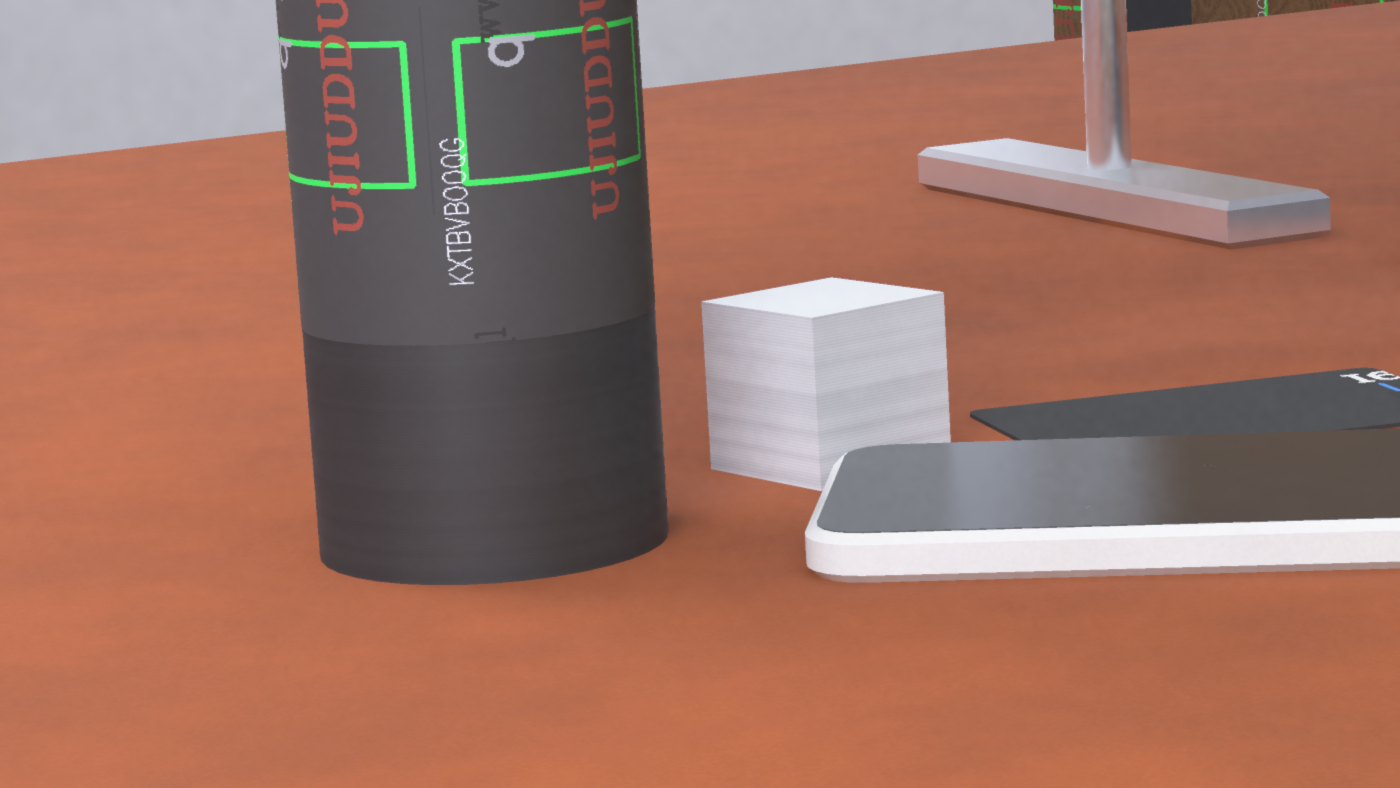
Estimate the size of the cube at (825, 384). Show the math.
True span ≈ 4.4 cm
Opposite edges: (707, 391), (947, 377)
Span in the image = √((947 − 707)² + (391 − 377)²) = 240 px
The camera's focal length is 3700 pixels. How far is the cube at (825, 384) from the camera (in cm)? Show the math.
Depth = focal length × true span / span in the image = 3700 × 4.4 / 240 = 67.8 cm
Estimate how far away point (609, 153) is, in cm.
60.5
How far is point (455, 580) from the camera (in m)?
0.606
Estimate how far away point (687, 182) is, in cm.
109.4
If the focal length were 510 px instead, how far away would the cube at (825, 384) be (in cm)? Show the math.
Depth = focal length × true span / span in the image = 510 × 4.4 / 240 = 9.3 cm
